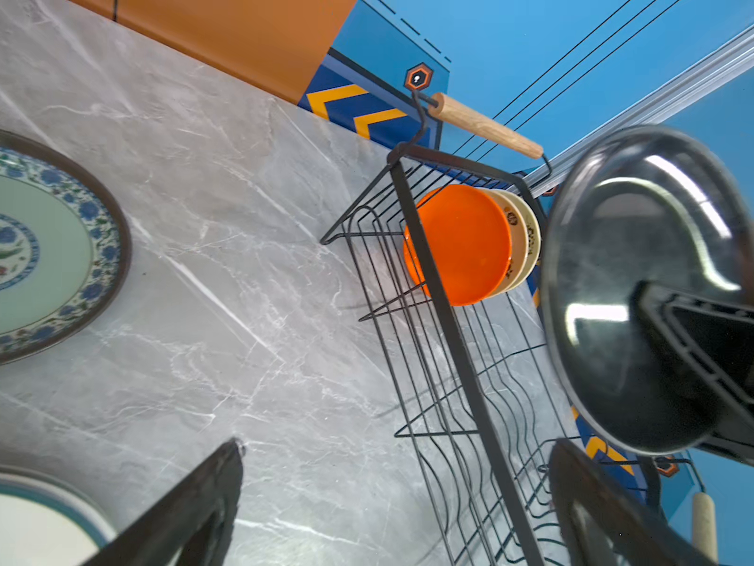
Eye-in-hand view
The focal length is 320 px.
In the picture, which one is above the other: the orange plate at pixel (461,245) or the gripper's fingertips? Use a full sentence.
The orange plate at pixel (461,245) appears above the gripper's fingertips in the picture.

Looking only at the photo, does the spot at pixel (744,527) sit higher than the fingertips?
No.

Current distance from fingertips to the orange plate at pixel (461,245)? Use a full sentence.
Measured from the fingertips, the orange plate at pixel (461,245) is 36.4 cm away.

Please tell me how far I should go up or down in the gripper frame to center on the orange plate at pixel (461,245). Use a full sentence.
For the arm to point straight at the orange plate at pixel (461,245), its up/down shift in the gripper's frame is 7.1 cm down.

